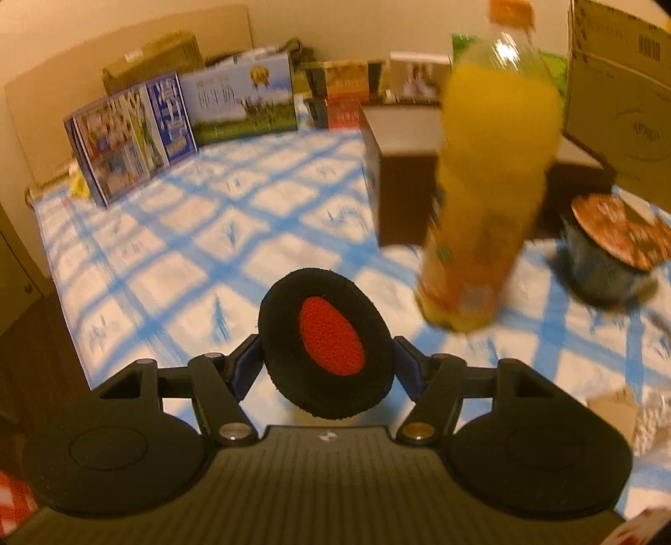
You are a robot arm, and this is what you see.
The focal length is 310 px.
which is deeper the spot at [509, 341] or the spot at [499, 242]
the spot at [509, 341]

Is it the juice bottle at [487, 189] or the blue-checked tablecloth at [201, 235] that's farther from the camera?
the blue-checked tablecloth

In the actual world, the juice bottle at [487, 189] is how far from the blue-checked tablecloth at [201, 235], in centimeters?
37.1 cm

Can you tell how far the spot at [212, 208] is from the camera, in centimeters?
47.7 cm

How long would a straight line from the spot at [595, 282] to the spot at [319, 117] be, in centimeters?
68.3 cm

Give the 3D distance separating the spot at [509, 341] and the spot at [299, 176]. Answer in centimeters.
42.1 cm

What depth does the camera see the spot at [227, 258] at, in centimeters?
37.6 cm

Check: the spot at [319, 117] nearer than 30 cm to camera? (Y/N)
N

